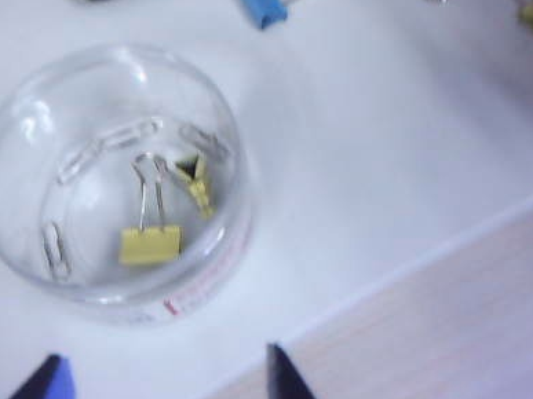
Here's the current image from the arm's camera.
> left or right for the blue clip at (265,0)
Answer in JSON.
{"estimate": "right"}
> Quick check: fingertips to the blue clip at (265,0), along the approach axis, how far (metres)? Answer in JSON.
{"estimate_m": 0.25}
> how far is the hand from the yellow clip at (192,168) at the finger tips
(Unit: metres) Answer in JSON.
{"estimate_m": 0.18}
